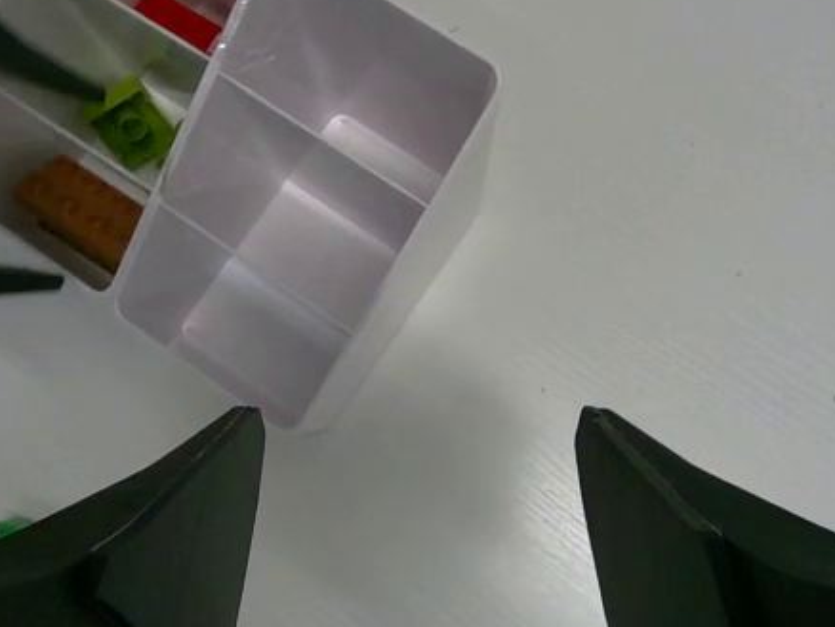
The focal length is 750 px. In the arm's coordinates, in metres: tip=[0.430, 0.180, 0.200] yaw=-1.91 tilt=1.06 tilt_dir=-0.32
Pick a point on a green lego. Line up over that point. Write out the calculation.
Green lego: at (128, 124)
Where the gripper would land: (441, 453)
Error right in the picture ≈ -0.149 m
Error up in the picture ≈ 0.157 m
Picture right, in the arm's axes = (cos(yaw), sin(yaw)) = (cos(-1.91), sin(-1.91)) = (-0.333, -0.943)
Picture up, in the arm's axes = (-sin(yaw), cos(yaw)) = (0.943, -0.333)
Move = error right × picture right + error up × picture up = -0.149 × (-0.333, -0.943) + 0.157 × (0.943, -0.333) = (0.198, 0.088) m
Target = tip + move = (0.430, 0.180) + (0.198, 0.088) = (0.628, 0.268) m
Distance to move = √(0.198² + 0.088²) = 0.217 m
Lined up before the move (within 0.02 m)? 0.217 ≥ 0.02, so no
